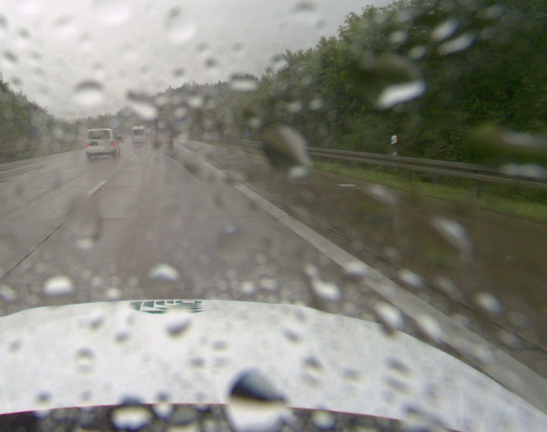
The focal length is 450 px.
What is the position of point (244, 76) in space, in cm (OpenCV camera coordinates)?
(-437, -2041, 6658)

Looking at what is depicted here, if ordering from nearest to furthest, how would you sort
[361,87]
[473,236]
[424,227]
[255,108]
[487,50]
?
[473,236] < [424,227] < [487,50] < [361,87] < [255,108]

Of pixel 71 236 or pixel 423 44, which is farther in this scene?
pixel 423 44

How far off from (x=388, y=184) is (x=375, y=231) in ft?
18.2

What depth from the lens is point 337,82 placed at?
30245mm

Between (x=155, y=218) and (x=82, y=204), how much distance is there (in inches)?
101

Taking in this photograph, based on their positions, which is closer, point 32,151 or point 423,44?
point 423,44

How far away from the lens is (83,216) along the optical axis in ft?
26.8

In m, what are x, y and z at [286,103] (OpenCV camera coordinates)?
(0.98, -9.89, 40.89)

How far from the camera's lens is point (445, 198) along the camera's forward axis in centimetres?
1067

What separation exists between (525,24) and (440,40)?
10.2 feet

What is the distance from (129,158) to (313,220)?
20.2m

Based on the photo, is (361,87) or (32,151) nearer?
(361,87)

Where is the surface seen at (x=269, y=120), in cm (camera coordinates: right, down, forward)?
(-64, -947, 4611)

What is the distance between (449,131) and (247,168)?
64.7 ft

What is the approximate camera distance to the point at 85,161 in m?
25.3

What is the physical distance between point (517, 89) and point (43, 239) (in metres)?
19.5

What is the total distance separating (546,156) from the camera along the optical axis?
46.8ft

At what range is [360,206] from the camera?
9.82 meters

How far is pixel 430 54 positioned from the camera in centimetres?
1879

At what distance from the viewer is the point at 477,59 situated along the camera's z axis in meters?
19.9

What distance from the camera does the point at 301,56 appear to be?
37559 millimetres

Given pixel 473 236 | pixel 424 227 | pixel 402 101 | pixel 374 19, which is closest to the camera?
pixel 473 236
